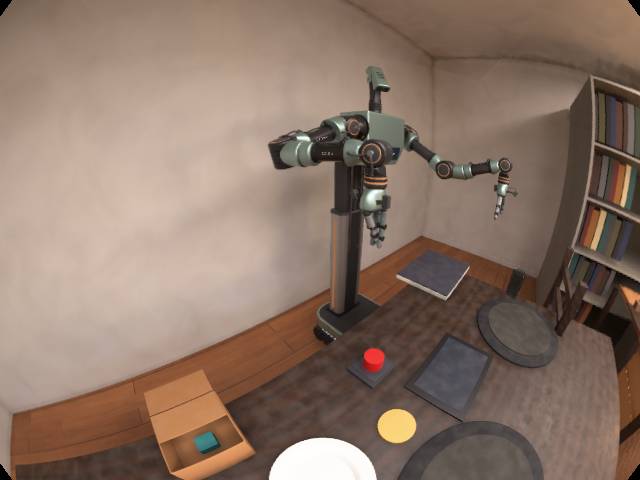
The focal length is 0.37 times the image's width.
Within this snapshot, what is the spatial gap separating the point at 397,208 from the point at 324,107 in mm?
1551

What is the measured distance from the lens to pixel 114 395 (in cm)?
91.7

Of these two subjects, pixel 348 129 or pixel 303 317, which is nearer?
pixel 348 129

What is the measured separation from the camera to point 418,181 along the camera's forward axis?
9.410 feet

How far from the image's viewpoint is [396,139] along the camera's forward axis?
1042 mm

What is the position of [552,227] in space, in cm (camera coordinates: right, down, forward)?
(281.4, -15.1, 185.0)

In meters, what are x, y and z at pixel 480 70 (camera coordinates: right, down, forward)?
(2.030, -2.143, 1.927)

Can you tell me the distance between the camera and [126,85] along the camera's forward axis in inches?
27.72

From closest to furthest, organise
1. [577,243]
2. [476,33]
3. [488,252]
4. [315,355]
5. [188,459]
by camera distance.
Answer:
[188,459]
[315,355]
[577,243]
[476,33]
[488,252]

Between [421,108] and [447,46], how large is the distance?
93.5 centimetres

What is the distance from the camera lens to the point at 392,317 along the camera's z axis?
0.80 meters

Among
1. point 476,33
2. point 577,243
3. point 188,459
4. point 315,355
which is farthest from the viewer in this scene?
point 476,33

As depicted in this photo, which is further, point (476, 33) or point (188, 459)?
point (476, 33)

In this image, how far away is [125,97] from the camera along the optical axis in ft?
2.39

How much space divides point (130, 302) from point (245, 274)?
0.81 metres

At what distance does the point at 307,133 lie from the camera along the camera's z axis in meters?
0.76

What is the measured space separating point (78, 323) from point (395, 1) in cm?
328.2

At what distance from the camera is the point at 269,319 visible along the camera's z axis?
1.84m

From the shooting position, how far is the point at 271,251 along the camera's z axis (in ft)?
5.46

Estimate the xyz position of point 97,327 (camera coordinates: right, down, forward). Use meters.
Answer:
(-1.355, 0.533, 0.902)

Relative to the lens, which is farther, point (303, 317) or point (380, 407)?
point (303, 317)

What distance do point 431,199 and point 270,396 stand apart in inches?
130.54

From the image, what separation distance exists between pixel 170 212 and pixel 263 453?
3.939 feet
